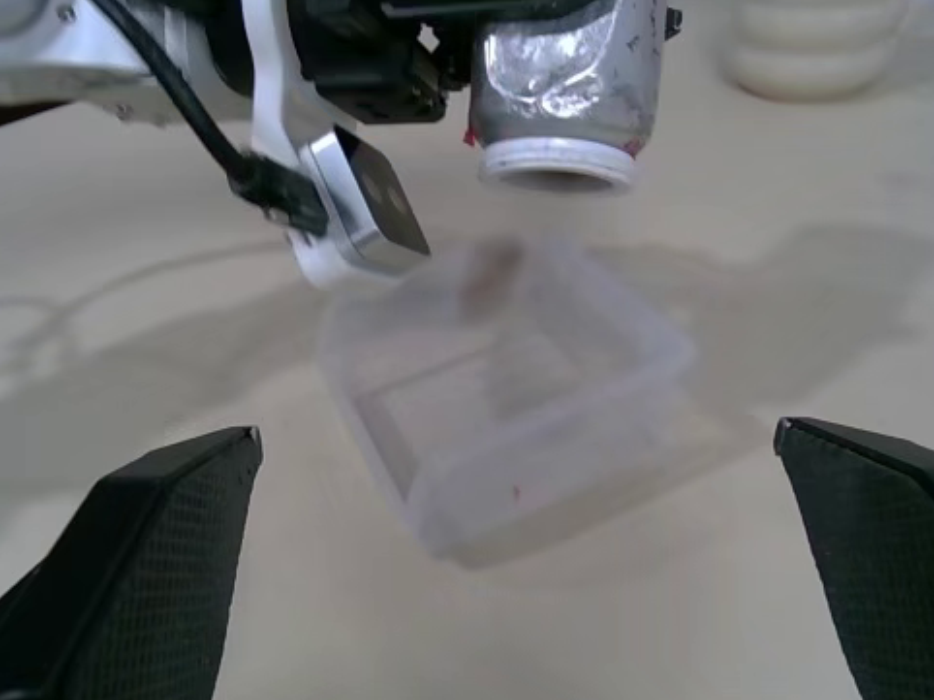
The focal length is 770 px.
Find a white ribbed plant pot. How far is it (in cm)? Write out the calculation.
Position in the image: (816, 30)
Opposite edges: (737, 18), (903, 18)
Span in the image = 903 − 737 = 166 px
Physical span ≈ 10.2 cm
Depth = focal length × physical span / span in the image = 770 × 10.2 / 166 = 47.3 cm
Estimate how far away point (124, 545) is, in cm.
6.7
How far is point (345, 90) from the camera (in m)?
0.22
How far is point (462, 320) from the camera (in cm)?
35.5
